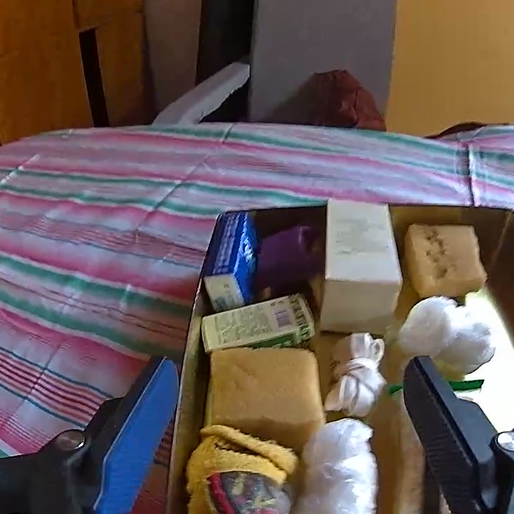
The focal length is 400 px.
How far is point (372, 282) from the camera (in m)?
0.25
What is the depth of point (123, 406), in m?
0.09
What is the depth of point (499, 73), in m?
0.84
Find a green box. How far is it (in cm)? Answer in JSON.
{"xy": [258, 323], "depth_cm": 25.9}
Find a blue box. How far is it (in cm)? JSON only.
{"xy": [234, 258], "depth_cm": 27.8}
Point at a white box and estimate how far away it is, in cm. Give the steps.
Location: (358, 265)
Edges: (325, 264), (400, 269)
Span in pixels = √((400 - 325)² + (269 - 264)²) = 75 px
True span ≈ 5.1 cm
Depth = focal length · true span / span in pixels = 400 · 5.1 / 75 = 27.2 cm
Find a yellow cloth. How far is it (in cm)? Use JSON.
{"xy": [205, 471], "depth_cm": 16.8}
